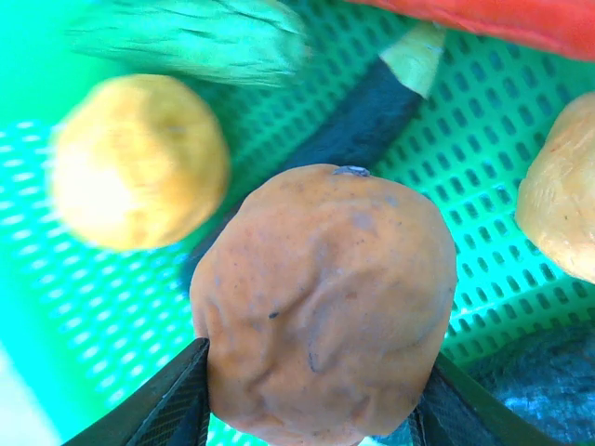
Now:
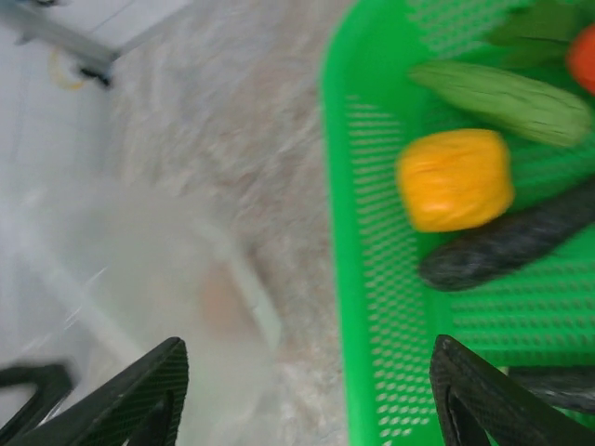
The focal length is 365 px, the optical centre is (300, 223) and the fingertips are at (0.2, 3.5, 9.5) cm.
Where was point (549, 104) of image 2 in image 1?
[239, 28]
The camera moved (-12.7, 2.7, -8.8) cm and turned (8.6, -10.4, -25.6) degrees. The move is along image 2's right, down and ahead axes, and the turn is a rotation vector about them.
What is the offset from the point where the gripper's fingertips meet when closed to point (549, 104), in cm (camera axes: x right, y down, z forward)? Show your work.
In image 1: (239, 28)
Lens distortion: small
Without the rotation = (239, 28) rotated by (-8.6, 10.4, 25.6) degrees = (379, 99)
Disparity in x = 379 - 549 = -170 px
Pixels from centre = 379 - 300 = 79 px
Depth = (focal length · move right - pixels from centre · move ahead) / disparity = (365 · (-12.7) - 79 · (-8.8)) / (-170) = (-4635.5 - (-695.2)) / (-170) = -3940.3 / (-170) = 23.2 cm
Right of the camera ≈ 16.1 cm
Down from the camera ≈ -7.7 cm
From the fingertips = (right, down, depth) - fingertips = (16.1, -7.7, 23.2) - (0.2, 3.5, 9.5) = (15.9, -11.2, 13.7) cm
Is that point where the fingertips would close? no
